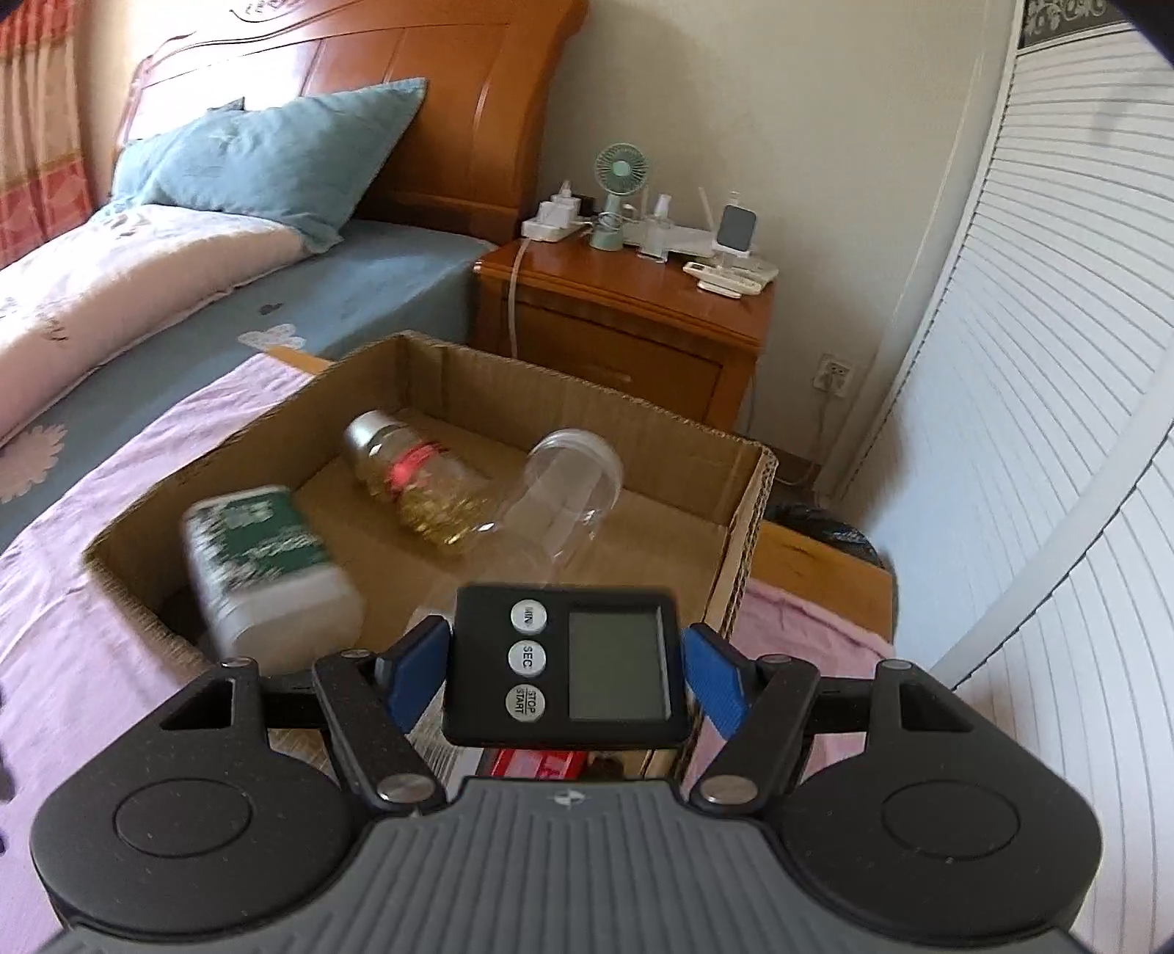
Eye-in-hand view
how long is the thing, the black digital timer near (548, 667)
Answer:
5.4 cm.
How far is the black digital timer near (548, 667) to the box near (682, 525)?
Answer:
21.9 cm.
